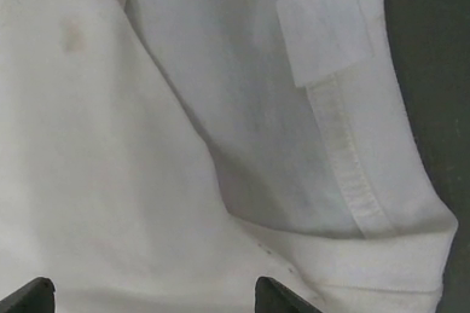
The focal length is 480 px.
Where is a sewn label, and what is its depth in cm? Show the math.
Location: (319, 16)
Edge pixels: (285, 40), (363, 15)
Size in pixels = sqrt((363 - 285)^2 + (40 - 15)^2) = 82 px
Real size: about 2.6 cm
Depth = focal length * real size / size in pixels = 480 * 2.6 / 82 = 15.2 cm
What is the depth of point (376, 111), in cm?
16.5
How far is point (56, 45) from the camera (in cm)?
19.3
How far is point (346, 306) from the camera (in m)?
0.183
